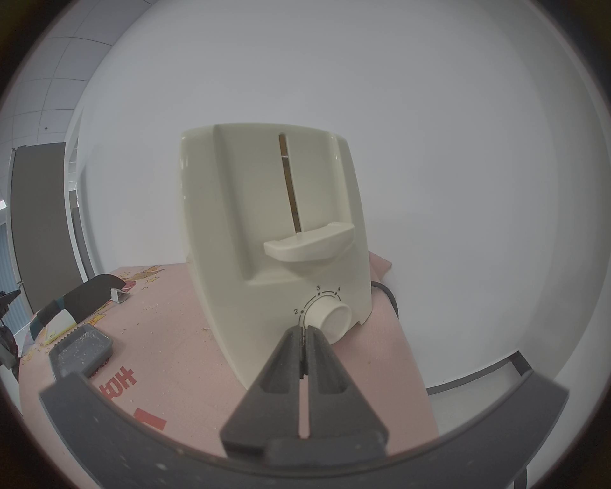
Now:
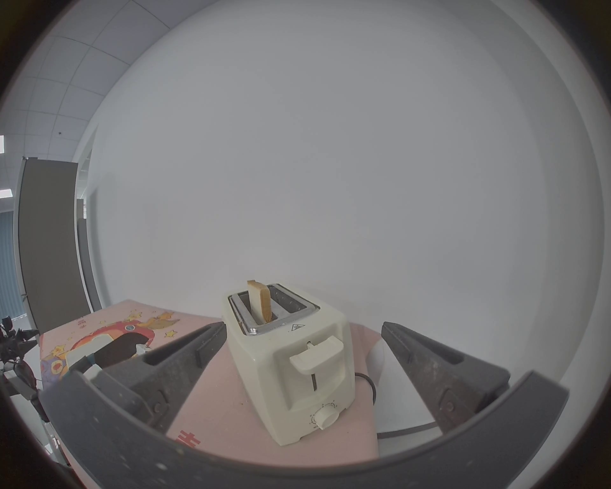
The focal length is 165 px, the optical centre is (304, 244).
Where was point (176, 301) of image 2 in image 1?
[162, 251]
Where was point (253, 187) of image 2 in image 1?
[237, 106]
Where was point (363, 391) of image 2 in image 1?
[382, 306]
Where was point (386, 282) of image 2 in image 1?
[392, 191]
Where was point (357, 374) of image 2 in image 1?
[374, 284]
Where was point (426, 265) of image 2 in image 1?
[435, 172]
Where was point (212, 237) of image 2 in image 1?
hidden
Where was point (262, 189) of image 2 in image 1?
[246, 106]
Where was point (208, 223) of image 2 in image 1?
hidden
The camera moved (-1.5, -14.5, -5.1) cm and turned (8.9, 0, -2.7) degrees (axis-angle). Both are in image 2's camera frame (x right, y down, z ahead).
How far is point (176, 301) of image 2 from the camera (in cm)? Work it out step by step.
In image 1: (162, 251)
Lens distortion: too large to triangulate
Estimated depth: about 52.3 cm
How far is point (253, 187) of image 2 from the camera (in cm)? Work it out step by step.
In image 1: (237, 106)
Lens distortion: too large to triangulate
Estimated depth: about 41.8 cm
